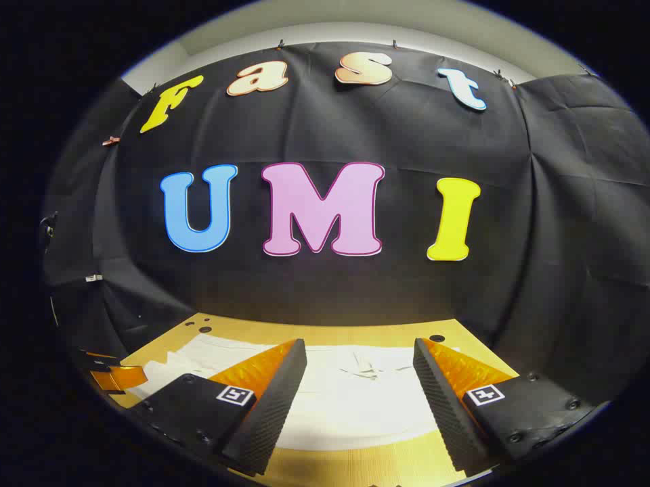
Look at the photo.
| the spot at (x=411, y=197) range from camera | 58.8 centimeters |
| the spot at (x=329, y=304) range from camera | 68.5 centimeters |
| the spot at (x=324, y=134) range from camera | 54.4 centimeters |
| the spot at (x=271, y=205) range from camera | 59.1 centimeters |
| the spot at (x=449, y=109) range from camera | 50.4 centimeters |
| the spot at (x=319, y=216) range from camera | 59.6 centimeters |
